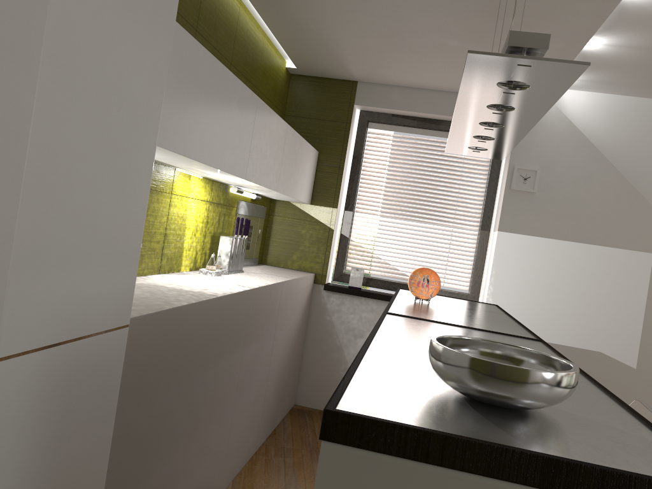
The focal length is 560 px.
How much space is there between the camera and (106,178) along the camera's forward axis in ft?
4.72

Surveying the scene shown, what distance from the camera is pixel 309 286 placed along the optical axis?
4412 millimetres

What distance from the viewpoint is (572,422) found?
114 centimetres

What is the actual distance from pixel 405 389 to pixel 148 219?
1835mm

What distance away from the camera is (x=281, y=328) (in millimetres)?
3682

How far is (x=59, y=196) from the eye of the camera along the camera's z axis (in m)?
1.27

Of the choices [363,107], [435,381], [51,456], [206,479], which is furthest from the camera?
[363,107]

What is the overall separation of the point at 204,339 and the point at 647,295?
3.31 meters

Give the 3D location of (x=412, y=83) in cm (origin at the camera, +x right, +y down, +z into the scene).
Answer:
(67, -124, 435)

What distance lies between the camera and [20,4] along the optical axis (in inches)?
41.8

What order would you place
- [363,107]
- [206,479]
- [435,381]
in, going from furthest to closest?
[363,107] > [206,479] > [435,381]

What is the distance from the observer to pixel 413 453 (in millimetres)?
931

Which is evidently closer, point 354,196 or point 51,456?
point 51,456

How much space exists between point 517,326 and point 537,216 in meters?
1.73

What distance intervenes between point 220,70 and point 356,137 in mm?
2435

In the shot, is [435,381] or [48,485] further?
[48,485]

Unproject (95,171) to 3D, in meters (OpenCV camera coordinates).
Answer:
(-0.57, -0.18, 1.39)

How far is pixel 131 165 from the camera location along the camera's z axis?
1546 millimetres

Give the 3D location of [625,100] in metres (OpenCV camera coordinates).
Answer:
(2.18, -1.05, 4.10)

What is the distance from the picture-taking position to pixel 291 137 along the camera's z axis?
3664mm

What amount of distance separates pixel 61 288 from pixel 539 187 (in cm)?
366

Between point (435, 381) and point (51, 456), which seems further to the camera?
point (51, 456)

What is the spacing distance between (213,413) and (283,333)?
1223mm
